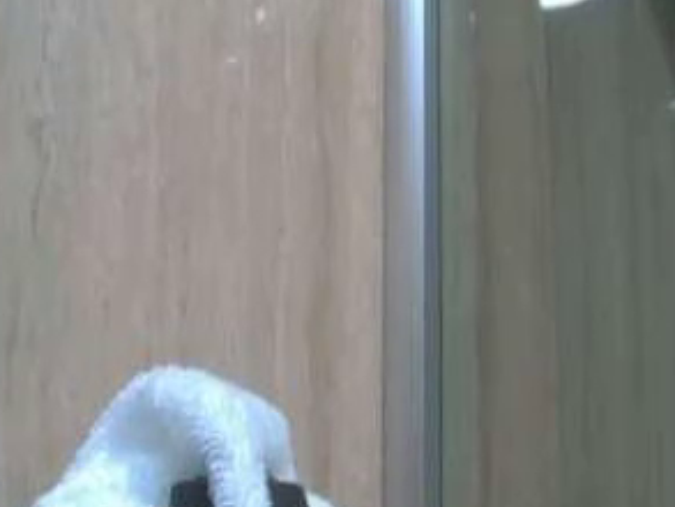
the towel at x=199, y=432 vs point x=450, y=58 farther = point x=450, y=58
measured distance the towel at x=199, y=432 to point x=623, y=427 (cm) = 45.9
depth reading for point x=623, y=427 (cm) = 56.9
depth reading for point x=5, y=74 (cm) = 41.2
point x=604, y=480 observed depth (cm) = 57.3
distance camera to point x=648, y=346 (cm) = 56.3
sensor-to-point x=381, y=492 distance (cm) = 63.8
